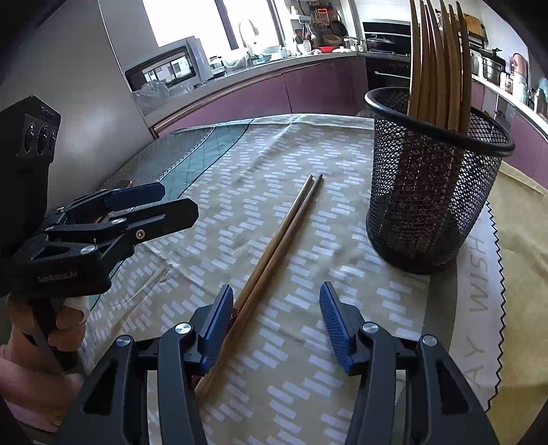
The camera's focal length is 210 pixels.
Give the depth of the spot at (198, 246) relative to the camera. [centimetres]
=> Estimated at 17.7 centimetres.
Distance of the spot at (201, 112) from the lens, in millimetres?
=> That's 611 millimetres.
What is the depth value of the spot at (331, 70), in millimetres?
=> The spot at (331, 70) sits about 1175 millimetres away.
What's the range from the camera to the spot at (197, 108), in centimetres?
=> 59.0 centimetres, roughly.
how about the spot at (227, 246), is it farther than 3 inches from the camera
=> Yep.
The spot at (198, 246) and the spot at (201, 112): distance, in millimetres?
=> Just about 648 millimetres.
